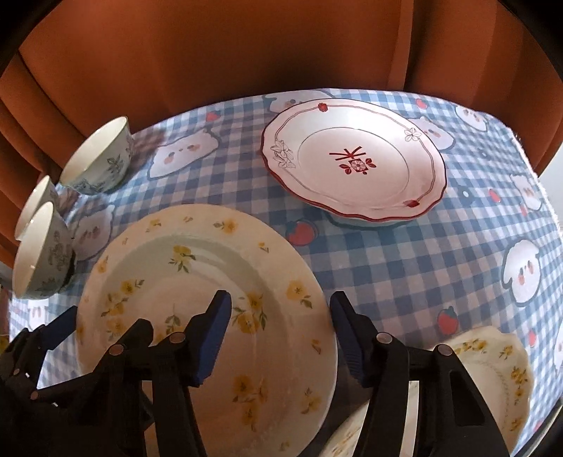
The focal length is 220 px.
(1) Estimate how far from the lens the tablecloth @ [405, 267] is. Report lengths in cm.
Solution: The z-distance from the camera to the tablecloth @ [405, 267] is 14.9 centimeters.
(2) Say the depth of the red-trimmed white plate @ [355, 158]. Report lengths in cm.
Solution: From the lens, the red-trimmed white plate @ [355, 158] is about 19.5 centimeters away.
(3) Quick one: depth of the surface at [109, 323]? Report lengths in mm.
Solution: From where the picture was taken, the surface at [109, 323] is about 127 millimeters away.
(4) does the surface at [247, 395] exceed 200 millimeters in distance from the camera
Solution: no
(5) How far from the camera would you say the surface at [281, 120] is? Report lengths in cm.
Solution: The surface at [281, 120] lies at roughly 19.7 centimeters from the camera.
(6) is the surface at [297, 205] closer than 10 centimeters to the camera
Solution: no
